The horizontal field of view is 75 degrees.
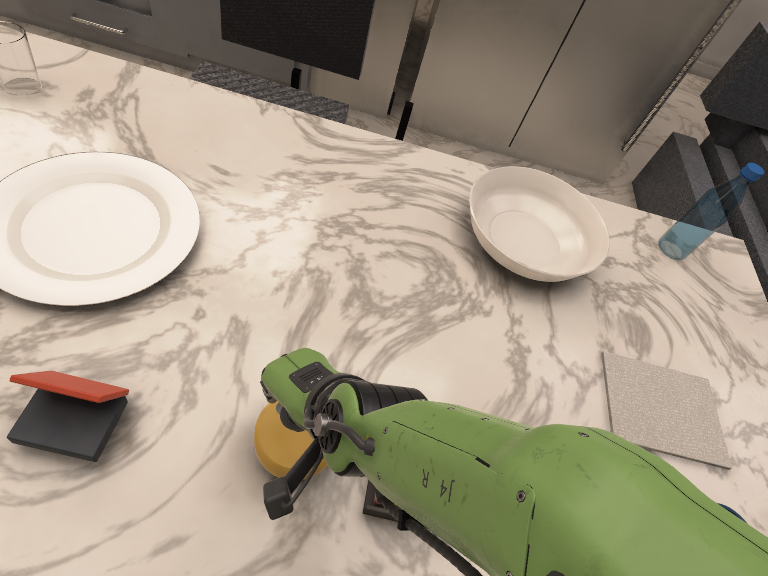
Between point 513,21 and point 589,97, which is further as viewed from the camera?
point 589,97

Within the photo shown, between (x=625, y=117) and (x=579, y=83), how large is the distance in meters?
0.28

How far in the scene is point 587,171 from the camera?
2.47 metres

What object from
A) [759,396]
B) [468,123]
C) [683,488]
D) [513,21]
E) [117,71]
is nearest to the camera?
[683,488]

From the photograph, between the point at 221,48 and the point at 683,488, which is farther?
the point at 221,48

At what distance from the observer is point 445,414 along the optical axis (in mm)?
271

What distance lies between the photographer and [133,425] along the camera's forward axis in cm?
63.7

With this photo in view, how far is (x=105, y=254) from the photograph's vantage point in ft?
2.52

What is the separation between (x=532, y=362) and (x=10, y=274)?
79.6 centimetres

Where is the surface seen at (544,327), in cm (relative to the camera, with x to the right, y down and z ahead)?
(28.2, 7.0, 87.8)

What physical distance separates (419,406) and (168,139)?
857 mm

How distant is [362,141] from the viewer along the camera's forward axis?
1.07 metres

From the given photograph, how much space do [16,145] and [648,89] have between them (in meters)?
2.23

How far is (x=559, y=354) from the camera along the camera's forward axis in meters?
0.85

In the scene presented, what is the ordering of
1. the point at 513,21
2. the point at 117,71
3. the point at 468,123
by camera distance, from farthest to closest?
the point at 468,123
the point at 513,21
the point at 117,71

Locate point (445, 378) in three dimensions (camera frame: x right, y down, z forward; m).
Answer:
(0.096, 0.141, 0.775)

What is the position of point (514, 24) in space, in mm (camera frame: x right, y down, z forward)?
(521, -1052, 1992)

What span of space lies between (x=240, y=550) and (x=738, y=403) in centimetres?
84.6

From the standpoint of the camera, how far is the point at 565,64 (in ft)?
6.83

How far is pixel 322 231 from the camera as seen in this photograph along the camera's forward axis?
35.30 inches

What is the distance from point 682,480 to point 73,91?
1152 millimetres

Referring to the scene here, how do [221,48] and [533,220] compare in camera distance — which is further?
[221,48]

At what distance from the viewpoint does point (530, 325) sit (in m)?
0.87
